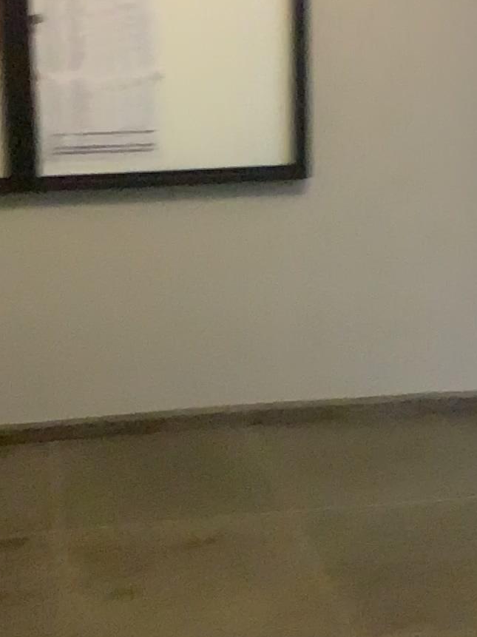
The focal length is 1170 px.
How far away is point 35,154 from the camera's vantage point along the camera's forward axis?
151 inches

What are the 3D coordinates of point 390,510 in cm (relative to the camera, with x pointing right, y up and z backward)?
(44, -55, -348)

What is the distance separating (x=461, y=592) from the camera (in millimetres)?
3013

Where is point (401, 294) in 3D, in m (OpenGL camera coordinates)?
(0.57, 0.09, -4.17)

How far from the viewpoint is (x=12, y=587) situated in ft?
10.1

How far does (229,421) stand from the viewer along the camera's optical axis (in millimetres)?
4171

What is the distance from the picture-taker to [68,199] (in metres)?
3.89

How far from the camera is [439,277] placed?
4.18 meters

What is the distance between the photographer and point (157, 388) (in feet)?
13.5

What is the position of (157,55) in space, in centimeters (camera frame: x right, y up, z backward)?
(-27, 87, -380)

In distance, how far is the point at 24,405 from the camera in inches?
159

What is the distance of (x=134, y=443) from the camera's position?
401 cm
